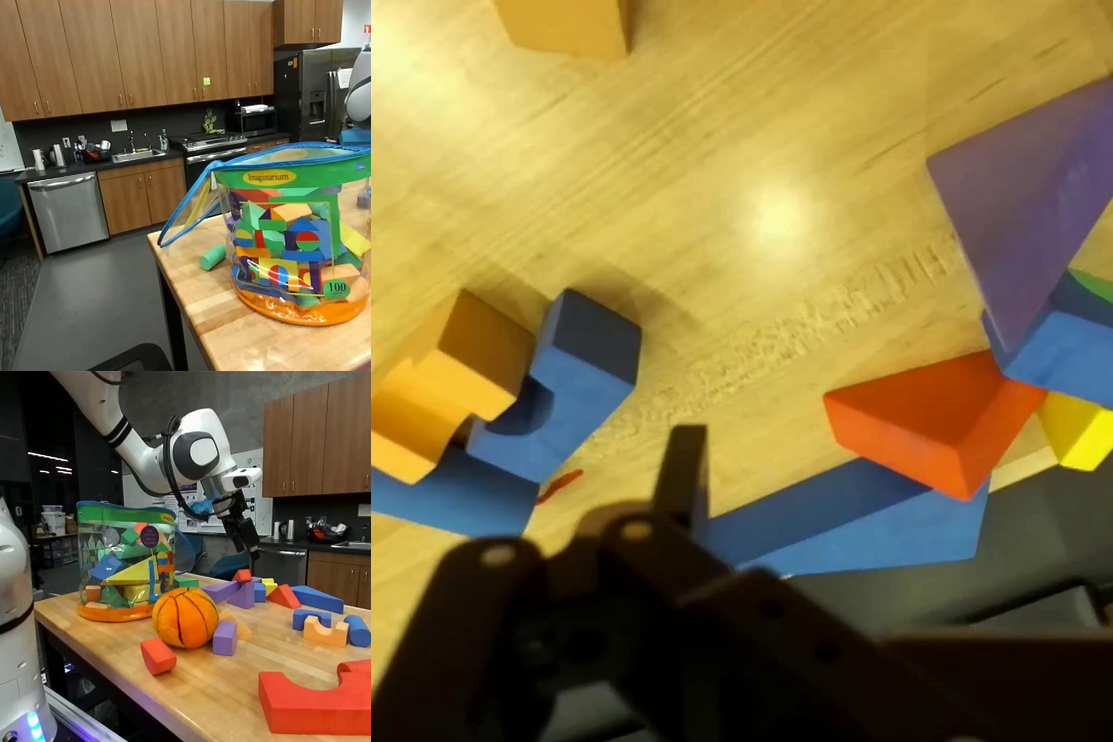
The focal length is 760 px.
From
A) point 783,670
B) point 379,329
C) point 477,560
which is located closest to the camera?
point 783,670

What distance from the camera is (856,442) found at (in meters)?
0.364

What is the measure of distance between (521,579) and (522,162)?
0.208m

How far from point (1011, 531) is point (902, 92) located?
204.0 centimetres

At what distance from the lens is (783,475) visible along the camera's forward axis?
398 millimetres

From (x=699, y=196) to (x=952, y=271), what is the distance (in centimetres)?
11.0

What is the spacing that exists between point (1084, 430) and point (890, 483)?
0.304 ft

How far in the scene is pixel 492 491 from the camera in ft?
1.163

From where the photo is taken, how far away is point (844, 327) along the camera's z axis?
332 mm

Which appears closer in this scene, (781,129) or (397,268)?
(781,129)

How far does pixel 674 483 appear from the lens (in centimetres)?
13.0

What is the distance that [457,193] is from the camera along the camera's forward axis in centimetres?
28.4

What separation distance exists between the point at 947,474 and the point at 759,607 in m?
0.253

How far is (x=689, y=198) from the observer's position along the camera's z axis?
0.287 metres

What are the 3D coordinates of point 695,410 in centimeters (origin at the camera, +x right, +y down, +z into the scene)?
(-2.2, 1.9, 36.3)

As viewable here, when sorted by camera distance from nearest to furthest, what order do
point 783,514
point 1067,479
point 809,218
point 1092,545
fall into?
1. point 809,218
2. point 783,514
3. point 1067,479
4. point 1092,545

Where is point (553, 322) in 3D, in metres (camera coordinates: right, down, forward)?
(-0.073, -0.019, 0.299)

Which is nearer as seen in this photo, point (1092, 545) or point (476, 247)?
point (476, 247)

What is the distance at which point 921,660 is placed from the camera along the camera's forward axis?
86 millimetres

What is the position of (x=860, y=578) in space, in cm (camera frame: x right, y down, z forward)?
(35.4, 61.8, 224.4)

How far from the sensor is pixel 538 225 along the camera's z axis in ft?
0.963

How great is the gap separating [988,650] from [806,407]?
27.4 cm

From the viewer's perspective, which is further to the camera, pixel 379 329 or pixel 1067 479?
pixel 1067 479
